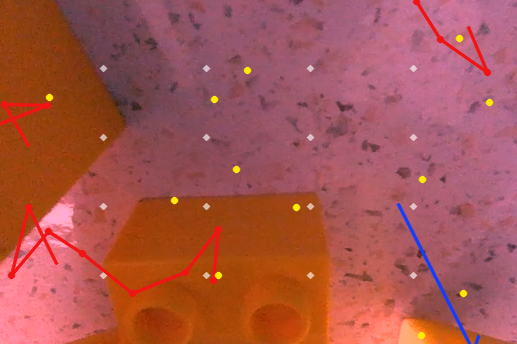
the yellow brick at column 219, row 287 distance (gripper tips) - 36 millimeters
